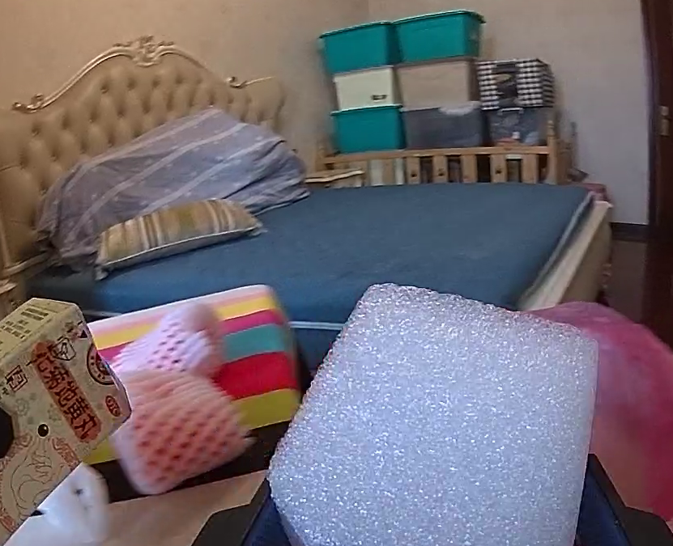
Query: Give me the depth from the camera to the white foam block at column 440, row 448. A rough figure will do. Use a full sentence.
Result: The distance between the lens and the white foam block at column 440, row 448 is 0.09 m.
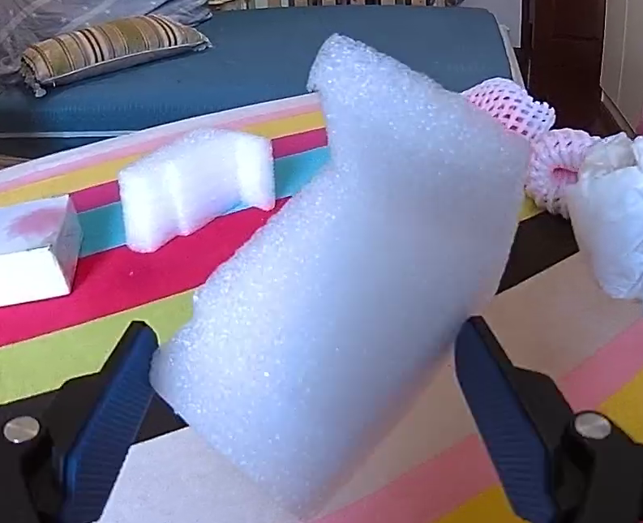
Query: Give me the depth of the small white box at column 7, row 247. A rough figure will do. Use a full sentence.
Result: The distance between the lens and the small white box at column 7, row 247 is 0.24 m.
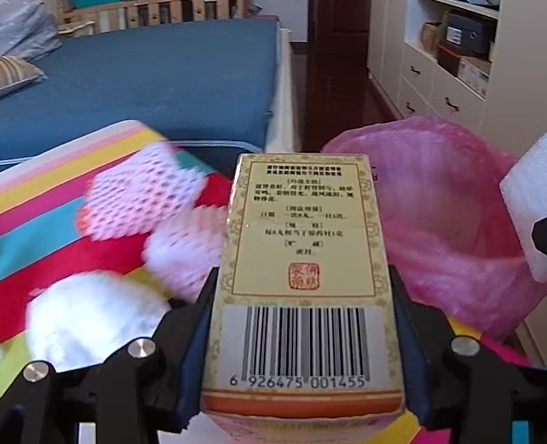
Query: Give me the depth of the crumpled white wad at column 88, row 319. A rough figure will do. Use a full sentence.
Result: The distance between the lens and the crumpled white wad at column 88, row 319 is 0.17 m.
